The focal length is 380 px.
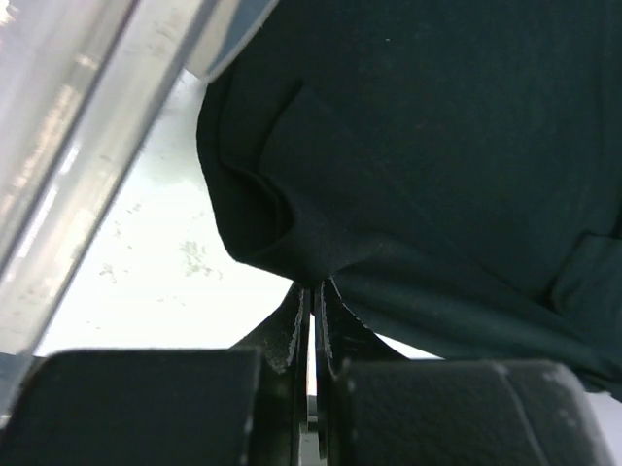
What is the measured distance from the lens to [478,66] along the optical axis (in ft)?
0.922

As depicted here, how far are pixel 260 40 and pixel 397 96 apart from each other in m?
0.102

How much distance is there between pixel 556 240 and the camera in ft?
1.445

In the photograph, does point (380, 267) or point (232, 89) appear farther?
point (380, 267)

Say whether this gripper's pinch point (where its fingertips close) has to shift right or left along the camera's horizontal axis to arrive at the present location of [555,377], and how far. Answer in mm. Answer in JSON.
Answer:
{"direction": "right", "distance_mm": 22}

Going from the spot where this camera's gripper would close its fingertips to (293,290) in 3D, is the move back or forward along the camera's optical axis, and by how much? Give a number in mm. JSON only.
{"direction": "back", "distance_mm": 29}

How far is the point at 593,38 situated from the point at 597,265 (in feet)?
0.946

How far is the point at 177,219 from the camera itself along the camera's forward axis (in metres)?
0.206

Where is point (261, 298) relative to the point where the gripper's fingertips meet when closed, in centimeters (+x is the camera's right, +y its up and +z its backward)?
(-3.5, -2.4, -10.7)

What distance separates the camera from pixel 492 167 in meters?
0.333

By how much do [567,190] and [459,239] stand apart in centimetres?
17.0

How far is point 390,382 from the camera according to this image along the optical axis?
32 millimetres

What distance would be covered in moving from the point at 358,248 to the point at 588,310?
398 mm

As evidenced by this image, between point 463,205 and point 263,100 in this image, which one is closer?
point 263,100

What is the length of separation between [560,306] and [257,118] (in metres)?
0.462

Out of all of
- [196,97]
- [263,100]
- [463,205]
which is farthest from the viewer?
[463,205]

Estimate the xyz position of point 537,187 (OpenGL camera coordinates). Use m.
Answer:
(0.225, 0.047, -0.383)

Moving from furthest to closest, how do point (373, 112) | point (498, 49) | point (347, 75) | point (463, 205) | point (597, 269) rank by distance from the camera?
point (597, 269) > point (463, 205) > point (498, 49) > point (373, 112) > point (347, 75)

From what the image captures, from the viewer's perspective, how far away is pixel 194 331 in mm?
238

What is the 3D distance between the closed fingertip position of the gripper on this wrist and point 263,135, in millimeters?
105

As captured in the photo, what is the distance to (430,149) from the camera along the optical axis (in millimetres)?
289

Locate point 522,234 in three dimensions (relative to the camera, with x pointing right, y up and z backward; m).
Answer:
(0.217, 0.000, -0.398)

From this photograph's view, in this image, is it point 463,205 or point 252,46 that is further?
point 463,205

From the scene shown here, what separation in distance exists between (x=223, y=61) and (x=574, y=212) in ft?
1.538

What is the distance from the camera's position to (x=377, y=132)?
0.853 ft

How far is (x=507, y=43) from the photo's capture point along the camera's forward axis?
0.287m

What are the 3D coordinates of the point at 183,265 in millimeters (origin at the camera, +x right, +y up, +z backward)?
(-76, -18, -218)
